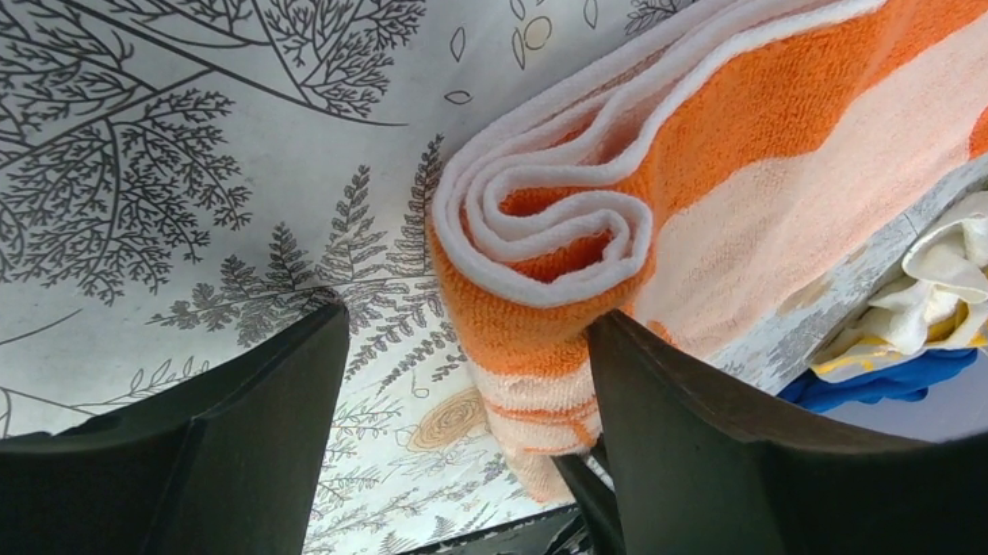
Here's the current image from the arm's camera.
the orange towel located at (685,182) depth along approach from the fingertips: 3.3 cm
left or right from the gripper to the orange towel: Right
